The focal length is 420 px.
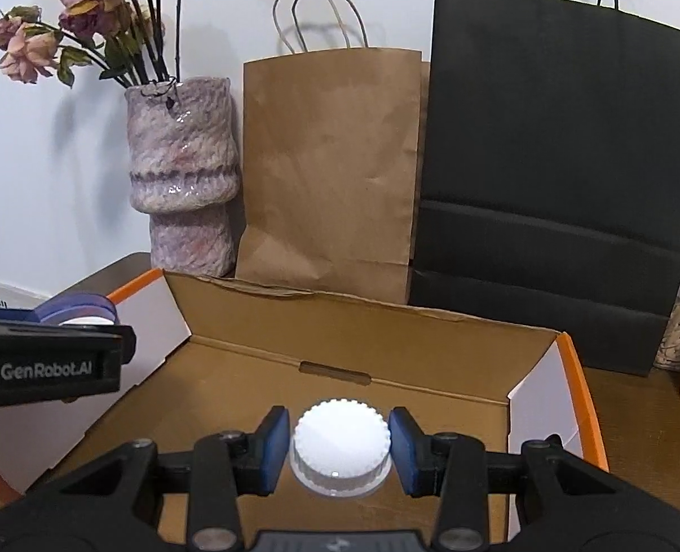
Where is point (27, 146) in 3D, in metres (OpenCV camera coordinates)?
(-0.637, -0.285, 0.656)

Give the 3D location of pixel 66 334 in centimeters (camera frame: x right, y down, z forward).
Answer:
(-8.1, 1.6, 10.5)

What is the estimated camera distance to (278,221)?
46.5 centimetres

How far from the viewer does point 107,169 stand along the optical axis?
1.986ft

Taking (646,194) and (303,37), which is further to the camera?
(303,37)

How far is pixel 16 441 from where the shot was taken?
0.621ft

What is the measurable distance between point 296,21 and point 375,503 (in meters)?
0.49

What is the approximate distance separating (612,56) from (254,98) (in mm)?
370

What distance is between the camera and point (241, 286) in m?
0.33

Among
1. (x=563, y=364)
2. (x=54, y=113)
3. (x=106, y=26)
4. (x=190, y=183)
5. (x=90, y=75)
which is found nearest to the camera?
(x=563, y=364)

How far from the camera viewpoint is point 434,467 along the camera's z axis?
9.1cm

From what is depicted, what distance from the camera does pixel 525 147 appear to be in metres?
0.31

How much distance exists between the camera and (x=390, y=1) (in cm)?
39.1

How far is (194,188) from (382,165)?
0.20 m

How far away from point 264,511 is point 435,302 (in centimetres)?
24.2

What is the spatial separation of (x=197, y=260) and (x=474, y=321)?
332 mm

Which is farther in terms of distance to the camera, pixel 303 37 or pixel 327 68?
pixel 303 37

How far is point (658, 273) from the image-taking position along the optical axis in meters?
0.29

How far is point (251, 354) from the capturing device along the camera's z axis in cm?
34.9

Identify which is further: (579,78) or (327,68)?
(327,68)

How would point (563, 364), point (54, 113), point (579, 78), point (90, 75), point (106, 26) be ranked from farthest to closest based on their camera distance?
point (54, 113)
point (90, 75)
point (106, 26)
point (579, 78)
point (563, 364)

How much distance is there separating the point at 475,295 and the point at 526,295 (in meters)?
0.05

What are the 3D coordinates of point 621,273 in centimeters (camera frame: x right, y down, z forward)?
(24.6, -0.8, 30.9)
